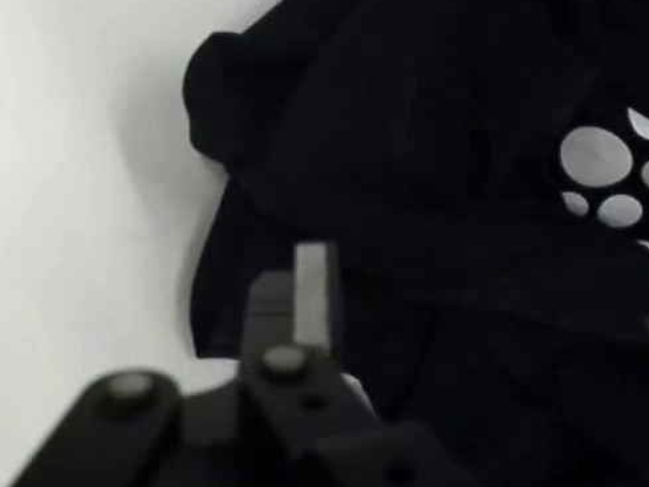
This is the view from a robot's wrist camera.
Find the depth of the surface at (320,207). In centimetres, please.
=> 36.1
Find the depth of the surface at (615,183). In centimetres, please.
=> 36.7
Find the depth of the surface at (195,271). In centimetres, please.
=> 38.3
